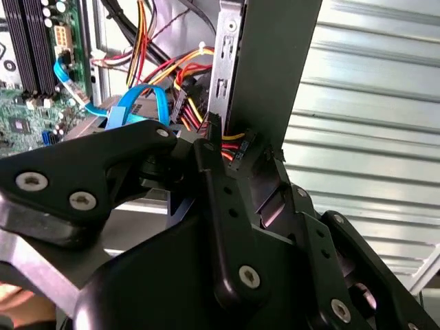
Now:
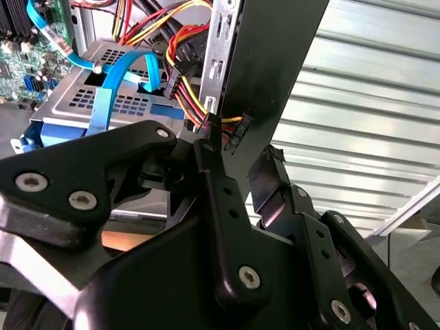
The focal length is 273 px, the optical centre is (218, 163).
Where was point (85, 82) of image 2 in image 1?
[99, 126]
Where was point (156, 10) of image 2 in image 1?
[165, 61]
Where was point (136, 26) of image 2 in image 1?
[147, 78]
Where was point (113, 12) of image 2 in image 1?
[127, 70]
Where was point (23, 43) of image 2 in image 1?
[45, 99]
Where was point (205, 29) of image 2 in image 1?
[210, 66]
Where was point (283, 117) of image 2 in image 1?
[288, 162]
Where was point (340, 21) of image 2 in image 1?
[332, 70]
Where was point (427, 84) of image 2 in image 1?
[424, 123]
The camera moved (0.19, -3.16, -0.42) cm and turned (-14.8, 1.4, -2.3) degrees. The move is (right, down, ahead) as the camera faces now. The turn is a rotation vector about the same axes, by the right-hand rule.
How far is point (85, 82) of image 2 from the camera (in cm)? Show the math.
Same point in image 1: (99, 126)
Lens distortion: small
With the camera's turn undone = (99, 126) rotated by (14.8, -1.4, 2.3) degrees = (85, 43)
Shift in y = 43 - 82 = -39 px
Pixels from centre = 43 - 163 = -120 px
Depth = (focal length * move down - pixels from centre * move ahead) / shift = (273 * (-3.16) - (-120) * (-0.42)) / (-39) = (-862.68 - 50.4) / (-39) = -913.08 / (-39) = 23.4 cm
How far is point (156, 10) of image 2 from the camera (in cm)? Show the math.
Same point in image 1: (165, 61)
Lens distortion: small
With the camera's turn undone = (165, 61) rotated by (14.8, -1.4, 2.3) degrees = (156, -34)
Shift in y = -34 - 10 = -44 px
Pixels from centre = -34 - 163 = -197 px
Depth = (focal length * move down - pixels from centre * move ahead) / shift = (273 * (-3.16) - (-197) * (-0.42)) / (-44) = (-862.68 - 82.74) / (-44) = -945.42 / (-44) = 21.5 cm
